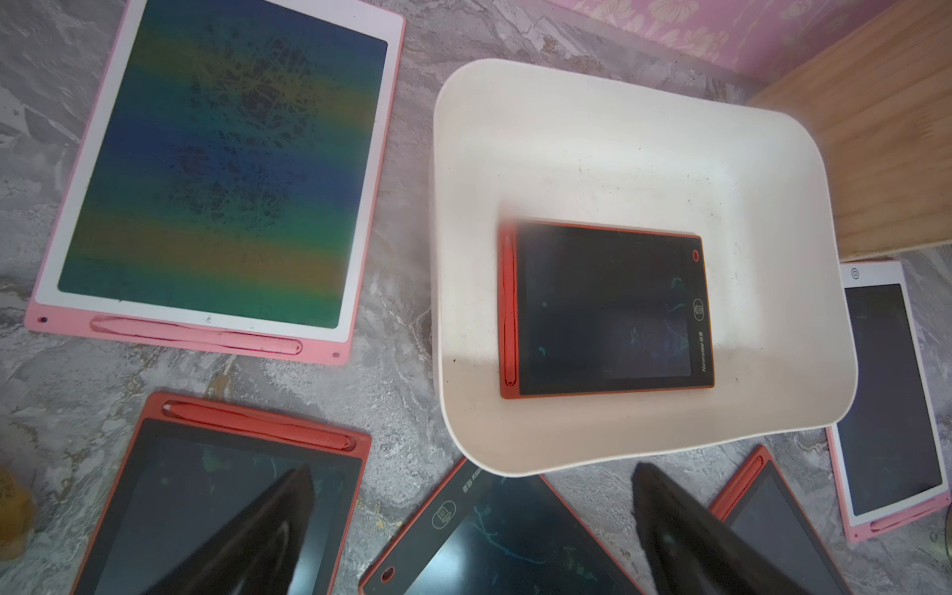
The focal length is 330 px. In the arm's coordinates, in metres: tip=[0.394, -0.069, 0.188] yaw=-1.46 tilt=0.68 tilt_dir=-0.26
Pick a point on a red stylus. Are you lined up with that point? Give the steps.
Red stylus: at (510, 309)
Spot straight below the gripper: (410, 397)
Offset right in the picture ≈ 0.081 m
Offset up in the picture ≈ 0.065 m
Picture right, in the arm's axes = (cos(yaw), sin(yaw)) = (cos(-1.46), sin(-1.46)) = (0.111, -0.994)
Picture up, in the arm's axes = (-sin(yaw), cos(yaw)) = (0.994, 0.111)
Move = offset right · picture right + offset up · picture up = 0.081 · (0.111, -0.994) + 0.065 · (0.994, 0.111) = (0.074, -0.073) m
New position = tip + move = (0.394, -0.069) + (0.074, -0.073) = (0.468, -0.142) m
Distance to move = √(0.074² + (-0.073)²) = 0.104 m
Lined up (within 0.02 m)? 0.104 ≥ 0.02, so no
